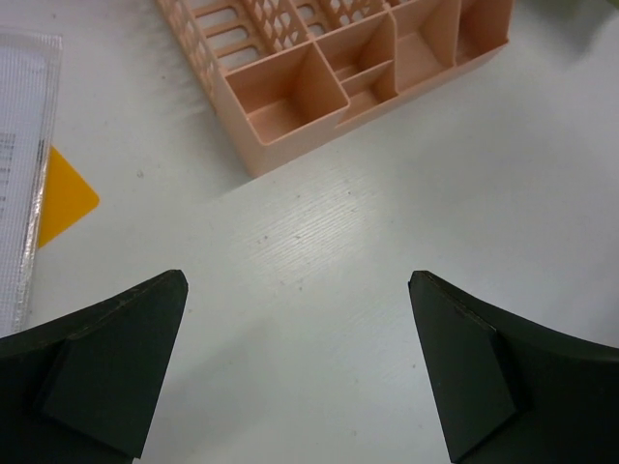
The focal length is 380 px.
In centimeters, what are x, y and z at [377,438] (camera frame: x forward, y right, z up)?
(35.2, 6.2, -18.9)

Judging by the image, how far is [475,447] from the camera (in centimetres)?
9.3

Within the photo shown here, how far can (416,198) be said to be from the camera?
400 mm

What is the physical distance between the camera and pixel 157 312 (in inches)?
4.85

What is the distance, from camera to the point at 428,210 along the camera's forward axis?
15.81 inches

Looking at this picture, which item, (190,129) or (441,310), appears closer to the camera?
(441,310)

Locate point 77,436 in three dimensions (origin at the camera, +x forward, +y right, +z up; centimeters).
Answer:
(8.3, -5.2, -4.4)

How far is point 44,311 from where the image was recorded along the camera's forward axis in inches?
12.02

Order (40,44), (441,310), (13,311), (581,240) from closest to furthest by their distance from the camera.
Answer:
(441,310)
(13,311)
(40,44)
(581,240)

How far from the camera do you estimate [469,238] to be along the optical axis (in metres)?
0.408

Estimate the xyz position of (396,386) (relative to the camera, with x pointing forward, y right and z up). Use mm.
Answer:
(364, 81, -144)

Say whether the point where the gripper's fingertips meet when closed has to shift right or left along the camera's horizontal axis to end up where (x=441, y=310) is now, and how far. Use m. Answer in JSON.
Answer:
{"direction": "right", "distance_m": 0.046}

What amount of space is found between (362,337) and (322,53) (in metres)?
0.263

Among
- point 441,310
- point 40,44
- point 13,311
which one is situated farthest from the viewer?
point 40,44

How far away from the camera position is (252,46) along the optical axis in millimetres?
379

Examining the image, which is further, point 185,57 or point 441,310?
point 185,57

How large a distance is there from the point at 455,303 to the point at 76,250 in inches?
12.56

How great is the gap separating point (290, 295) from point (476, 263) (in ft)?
0.673

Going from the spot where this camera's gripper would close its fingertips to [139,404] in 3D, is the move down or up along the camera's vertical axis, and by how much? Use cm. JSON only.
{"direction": "down", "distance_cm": 3.3}

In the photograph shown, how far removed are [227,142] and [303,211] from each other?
0.320ft

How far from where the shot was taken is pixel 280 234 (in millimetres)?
360

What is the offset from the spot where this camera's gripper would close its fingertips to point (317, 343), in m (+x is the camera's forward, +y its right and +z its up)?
(0.203, 0.011, -0.083)

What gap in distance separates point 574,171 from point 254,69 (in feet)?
1.321

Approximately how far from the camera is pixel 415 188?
1.318ft

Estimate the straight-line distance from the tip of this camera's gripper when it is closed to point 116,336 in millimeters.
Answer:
69

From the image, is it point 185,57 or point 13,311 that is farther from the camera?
point 185,57
